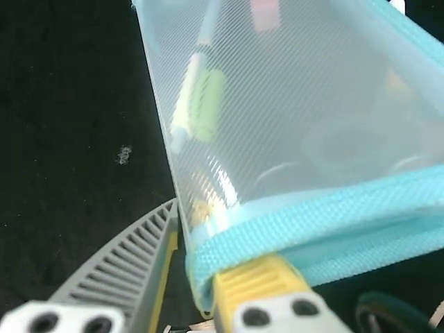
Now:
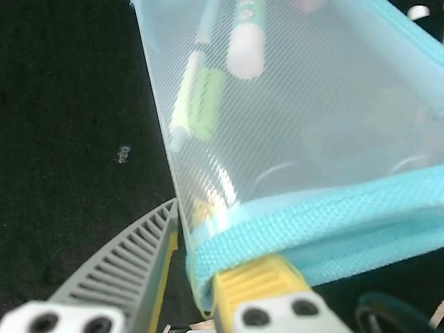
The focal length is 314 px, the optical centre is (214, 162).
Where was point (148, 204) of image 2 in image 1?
[148, 204]
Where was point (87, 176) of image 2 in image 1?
[87, 177]
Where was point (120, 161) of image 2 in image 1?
[121, 162]
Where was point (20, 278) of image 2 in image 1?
[21, 278]
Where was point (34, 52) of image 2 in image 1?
[35, 53]
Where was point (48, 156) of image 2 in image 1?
[49, 157]
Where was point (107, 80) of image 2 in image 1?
[108, 82]
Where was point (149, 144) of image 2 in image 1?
[150, 145]
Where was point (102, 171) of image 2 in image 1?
[103, 172]
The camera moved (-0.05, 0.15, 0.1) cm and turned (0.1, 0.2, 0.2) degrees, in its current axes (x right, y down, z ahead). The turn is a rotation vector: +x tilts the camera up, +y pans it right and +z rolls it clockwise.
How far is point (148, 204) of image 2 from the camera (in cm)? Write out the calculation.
In image 1: (148, 204)
Lens distortion: small
Without the rotation = (148, 204) rotated by (-0.1, -0.2, -0.2) degrees = (147, 205)
Disparity in x = 147 - 148 = -1 px, too small to triangulate
Estimated depth ~ 24.6 cm
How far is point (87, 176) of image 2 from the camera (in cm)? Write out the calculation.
In image 1: (87, 177)
Lens distortion: small
Without the rotation = (87, 177) rotated by (-0.1, -0.2, -0.2) degrees = (86, 178)
Disparity in y = 178 - 176 = 2 px, too small to triangulate
Estimated depth ~ 24.4 cm
